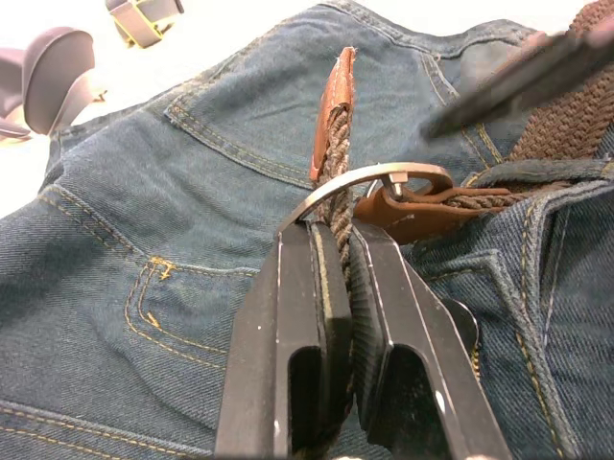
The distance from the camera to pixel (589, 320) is 10 cm.
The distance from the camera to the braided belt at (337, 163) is 9 cm.
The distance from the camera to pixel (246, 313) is 6 cm.
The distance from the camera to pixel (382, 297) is 6 cm.
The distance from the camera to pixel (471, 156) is 17 cm.
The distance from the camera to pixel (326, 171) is 9 cm.
